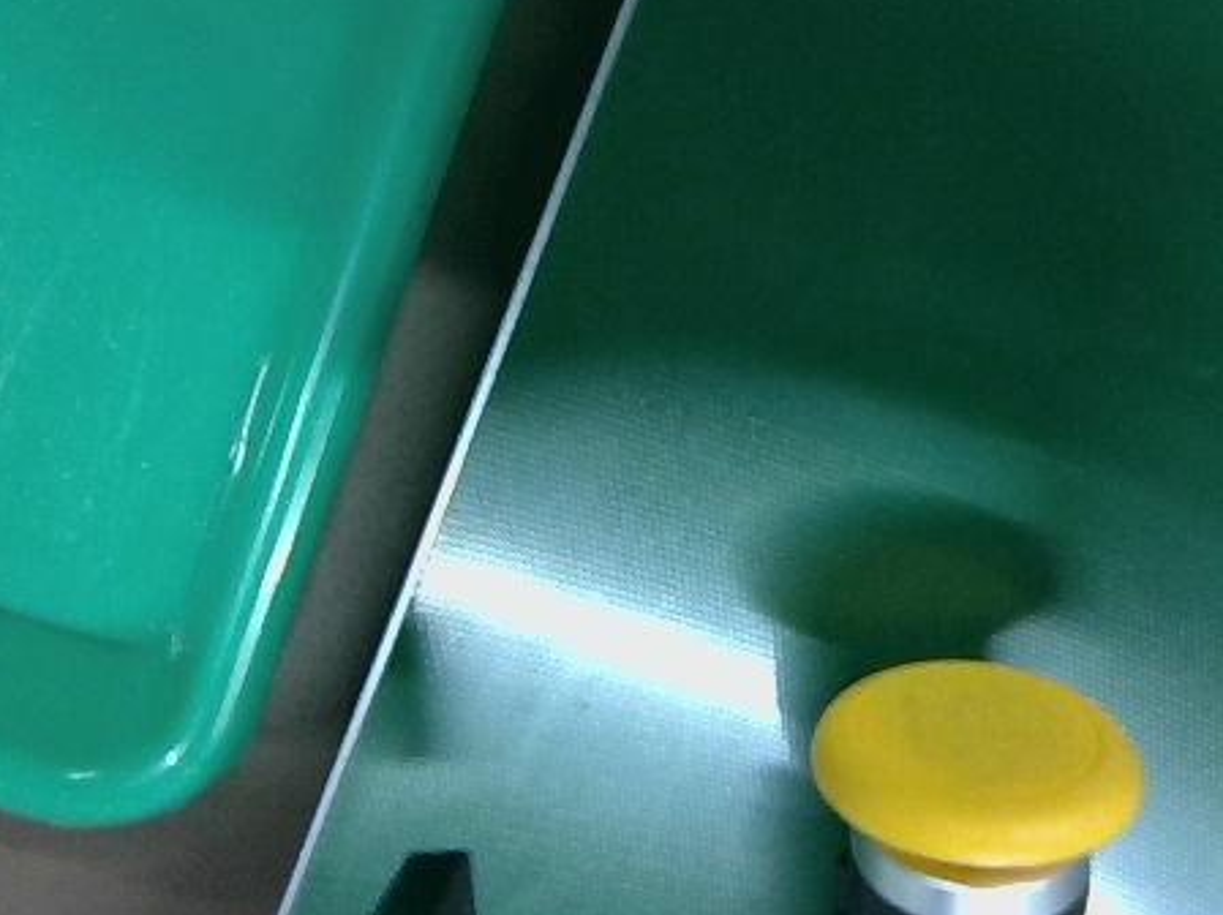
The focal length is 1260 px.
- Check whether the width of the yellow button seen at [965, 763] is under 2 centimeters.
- Nope
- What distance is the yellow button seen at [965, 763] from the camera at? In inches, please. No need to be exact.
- 6 inches
